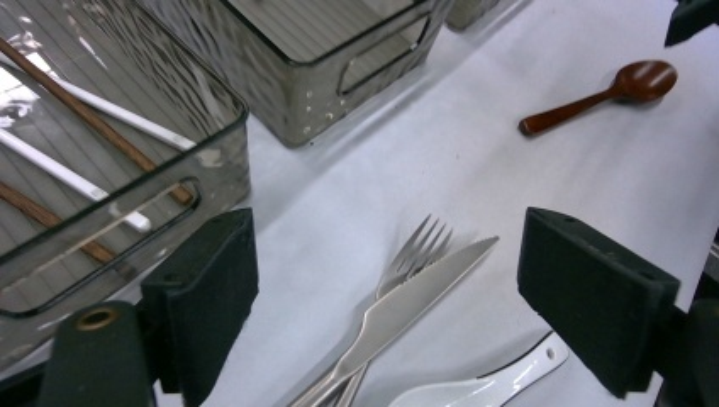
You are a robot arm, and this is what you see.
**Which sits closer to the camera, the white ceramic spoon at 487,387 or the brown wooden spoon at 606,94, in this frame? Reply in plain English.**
Of the white ceramic spoon at 487,387 and the brown wooden spoon at 606,94, the one in front from the camera's view is the white ceramic spoon.

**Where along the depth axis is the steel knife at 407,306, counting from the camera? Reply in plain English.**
The depth of the steel knife at 407,306 is 20.8 centimeters.

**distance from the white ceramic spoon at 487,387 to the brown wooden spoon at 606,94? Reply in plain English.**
The straight-line distance between the white ceramic spoon at 487,387 and the brown wooden spoon at 606,94 is 27.1 centimeters.

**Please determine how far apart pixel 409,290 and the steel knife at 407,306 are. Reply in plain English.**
The steel knife at 407,306 lies at a distance from pixel 409,290 of about 0.9 centimeters.

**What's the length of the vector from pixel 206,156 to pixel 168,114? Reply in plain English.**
A straight line from pixel 206,156 to pixel 168,114 would be 10.4 centimeters long.

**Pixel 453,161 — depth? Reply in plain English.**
The distance between the lens and pixel 453,161 is 26.7 centimeters.

